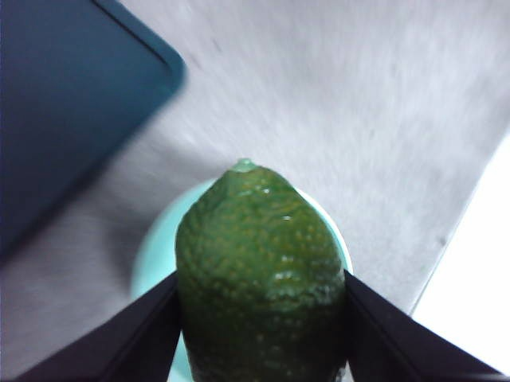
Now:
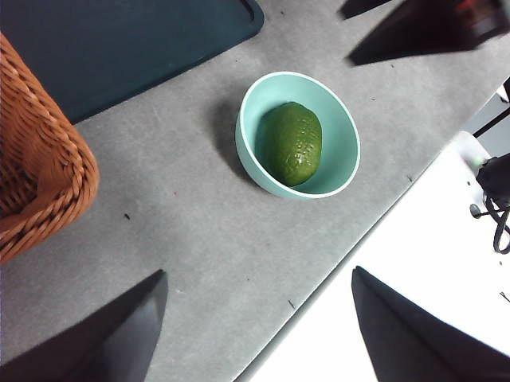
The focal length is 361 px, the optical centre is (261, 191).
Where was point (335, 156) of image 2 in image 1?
hidden
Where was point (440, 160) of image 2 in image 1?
[481, 194]
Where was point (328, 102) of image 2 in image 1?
hidden
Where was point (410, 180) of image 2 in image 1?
[442, 243]
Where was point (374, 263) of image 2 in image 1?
out of view
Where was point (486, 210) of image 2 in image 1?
out of view
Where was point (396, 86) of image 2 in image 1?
[403, 100]
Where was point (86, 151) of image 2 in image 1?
out of view
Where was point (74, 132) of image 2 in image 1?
out of view
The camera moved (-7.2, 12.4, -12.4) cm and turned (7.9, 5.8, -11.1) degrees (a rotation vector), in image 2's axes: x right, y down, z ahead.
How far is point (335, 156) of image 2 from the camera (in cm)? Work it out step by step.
Same point in image 1: hidden, so can't triangulate
Depth ≈ 35.1 cm
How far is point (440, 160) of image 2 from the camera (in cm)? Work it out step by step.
Same point in image 1: (481, 194)
Lens distortion: small
Without the rotation = (481, 194) rotated by (-7.9, -5.8, 11.1) degrees = (428, 280)
Parallax in y = 280 - 160 = 120 px
Pixels from centre = 280 - 191 = 89 px
Depth = (focal length · move down - pixels from centre · move ahead) / parallax = (361 · 12.4 - 89 · (-12.4)) / 120 = (4476.4 - (-1103.6)) / 120 = 5580 / 120 = 46.5 cm
